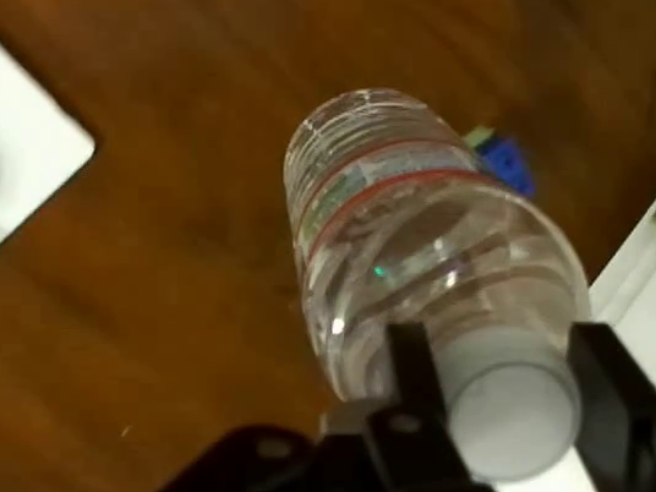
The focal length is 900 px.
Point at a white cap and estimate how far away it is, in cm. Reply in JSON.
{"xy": [510, 393], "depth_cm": 15.9}
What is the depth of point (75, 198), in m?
0.437
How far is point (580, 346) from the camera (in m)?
0.159
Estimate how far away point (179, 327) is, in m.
0.473
